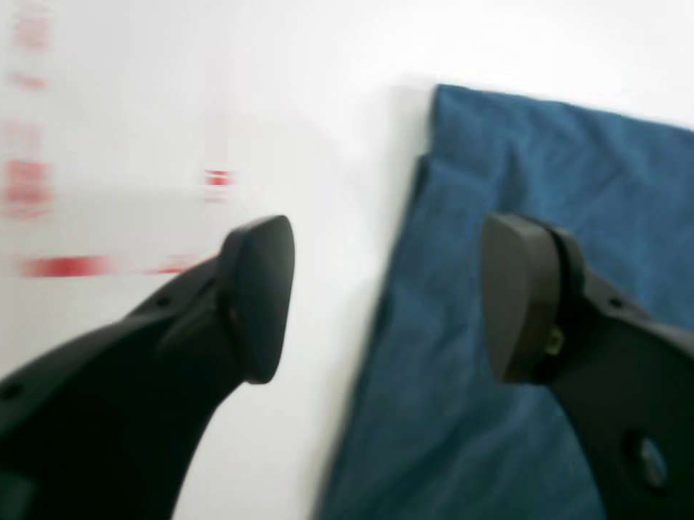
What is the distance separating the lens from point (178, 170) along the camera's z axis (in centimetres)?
18.5

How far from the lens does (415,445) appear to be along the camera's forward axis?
0.177 m

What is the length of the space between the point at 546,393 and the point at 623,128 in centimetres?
13.7

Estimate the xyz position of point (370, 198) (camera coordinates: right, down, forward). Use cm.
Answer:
(1.2, -2.8, 18.3)

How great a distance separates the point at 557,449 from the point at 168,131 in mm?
231

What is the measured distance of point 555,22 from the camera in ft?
0.601

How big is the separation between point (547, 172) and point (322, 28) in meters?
0.127

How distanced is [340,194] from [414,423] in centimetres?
11.1

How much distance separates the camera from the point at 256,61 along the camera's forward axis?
0.613 ft

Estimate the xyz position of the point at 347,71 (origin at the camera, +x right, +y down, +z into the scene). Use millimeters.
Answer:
(1, -89, 186)

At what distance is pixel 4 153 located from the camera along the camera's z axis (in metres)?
0.185

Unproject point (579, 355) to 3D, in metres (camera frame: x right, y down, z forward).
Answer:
(0.047, 0.020, 0.075)

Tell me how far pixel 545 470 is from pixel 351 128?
0.609 ft

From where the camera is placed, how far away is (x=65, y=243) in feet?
0.600

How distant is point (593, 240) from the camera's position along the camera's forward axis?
17.8 centimetres

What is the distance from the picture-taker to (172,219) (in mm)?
183

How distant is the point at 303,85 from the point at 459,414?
0.169m

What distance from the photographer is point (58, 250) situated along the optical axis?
0.599 feet
